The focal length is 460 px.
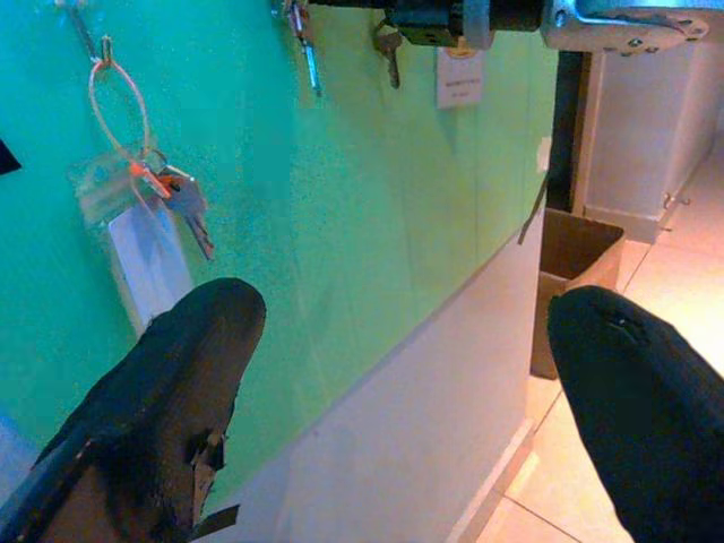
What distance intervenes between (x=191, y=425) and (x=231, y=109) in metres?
0.209

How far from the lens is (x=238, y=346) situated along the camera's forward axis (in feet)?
0.279

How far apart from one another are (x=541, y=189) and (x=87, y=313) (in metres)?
0.570

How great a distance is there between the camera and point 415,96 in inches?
14.01

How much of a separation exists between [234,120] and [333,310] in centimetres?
15.9

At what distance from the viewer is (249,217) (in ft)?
0.884

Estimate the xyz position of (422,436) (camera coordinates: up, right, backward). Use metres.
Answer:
(-0.198, 0.067, -0.550)

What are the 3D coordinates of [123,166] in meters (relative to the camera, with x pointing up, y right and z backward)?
(0.047, -0.110, -0.208)

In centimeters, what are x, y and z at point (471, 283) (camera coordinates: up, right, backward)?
(-1.5, 12.1, -53.3)

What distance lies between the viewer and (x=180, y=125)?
0.221m

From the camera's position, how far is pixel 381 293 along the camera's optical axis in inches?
15.52

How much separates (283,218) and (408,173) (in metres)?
0.132

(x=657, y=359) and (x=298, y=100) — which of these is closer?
(x=657, y=359)

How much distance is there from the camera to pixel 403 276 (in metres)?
0.414

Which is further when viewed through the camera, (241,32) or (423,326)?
(423,326)

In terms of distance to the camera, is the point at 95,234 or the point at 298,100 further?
the point at 298,100

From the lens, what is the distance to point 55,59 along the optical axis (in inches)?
7.00

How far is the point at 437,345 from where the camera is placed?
0.511 metres

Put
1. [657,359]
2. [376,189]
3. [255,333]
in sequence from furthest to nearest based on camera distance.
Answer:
[376,189] → [255,333] → [657,359]

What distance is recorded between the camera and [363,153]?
0.329 m

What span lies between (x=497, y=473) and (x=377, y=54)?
0.753 m

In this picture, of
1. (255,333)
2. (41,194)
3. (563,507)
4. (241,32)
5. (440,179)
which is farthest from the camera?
(563,507)

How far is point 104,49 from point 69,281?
0.329 feet
